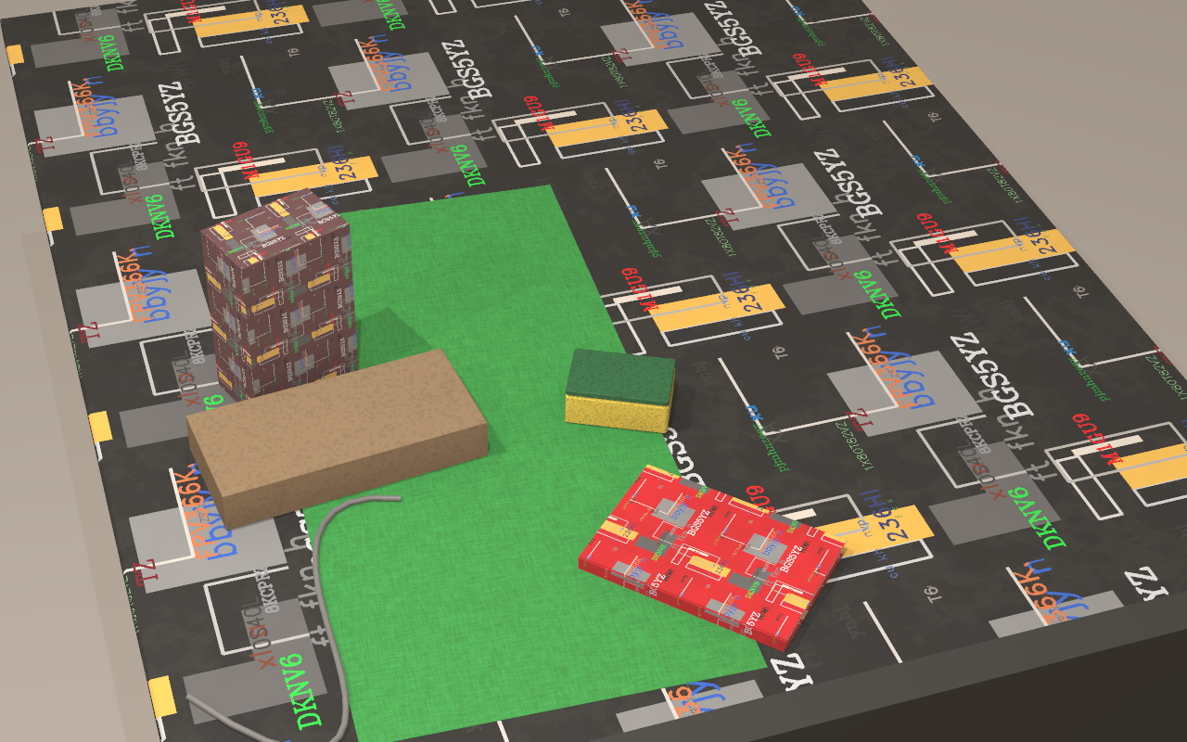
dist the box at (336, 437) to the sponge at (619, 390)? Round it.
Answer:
Roughly 0.2 m.
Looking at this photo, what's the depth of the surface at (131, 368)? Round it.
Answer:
Roughly 1.7 m.
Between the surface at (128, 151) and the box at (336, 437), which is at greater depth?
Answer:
The surface at (128, 151).
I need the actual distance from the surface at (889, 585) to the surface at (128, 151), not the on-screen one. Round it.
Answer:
Roughly 0.9 m.
